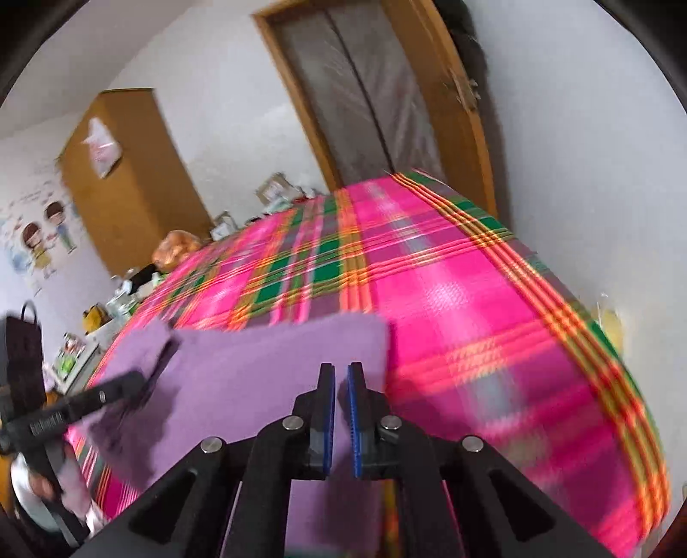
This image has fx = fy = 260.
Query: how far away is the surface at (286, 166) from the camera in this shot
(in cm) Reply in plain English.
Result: The distance from the camera to the surface at (286, 166) is 158.3 cm.
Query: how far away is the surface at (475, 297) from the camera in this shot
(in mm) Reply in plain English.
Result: The range from the camera to the surface at (475, 297) is 178 mm.
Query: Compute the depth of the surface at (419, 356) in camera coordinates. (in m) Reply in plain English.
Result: From where the picture was taken, the surface at (419, 356) is about 0.159 m away.
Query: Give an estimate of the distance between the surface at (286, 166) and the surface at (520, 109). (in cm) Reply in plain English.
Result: Measured point to point, the surface at (286, 166) and the surface at (520, 109) are 143.8 cm apart.
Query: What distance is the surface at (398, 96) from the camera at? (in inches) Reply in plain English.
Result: From where the picture was taken, the surface at (398, 96) is about 56.1 in away.
